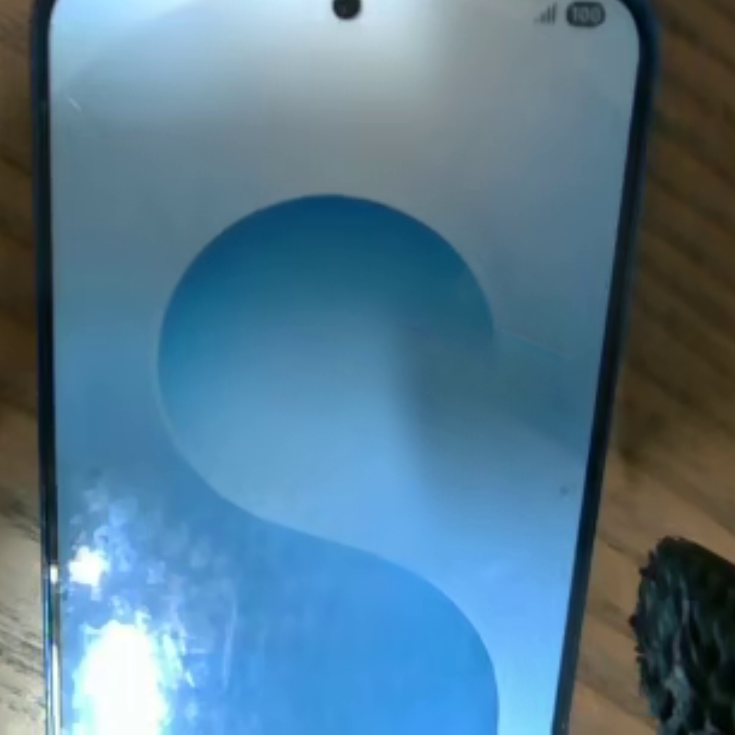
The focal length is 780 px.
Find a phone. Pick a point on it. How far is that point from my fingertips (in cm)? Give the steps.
Where the fingertips would meet: pixel (264, 579), depth: about 9.5 cm
Phone: pixel (344, 130), depth: about 9.8 cm
Forward = object depth - fingertip depth = 9.8 - 9.5 = 0.3 cm
Right of the fingertips: about 1.0 cm
Down from the fingertips: about -5.5 cm
Straight-line distance = sqrt(forward^2 + right^2 + down^2) = sqrt(0.3^2 + 1.0^2 + (-5.5)^2) = 5.6 cm
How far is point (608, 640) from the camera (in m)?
0.120
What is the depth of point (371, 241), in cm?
10.0
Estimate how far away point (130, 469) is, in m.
0.105
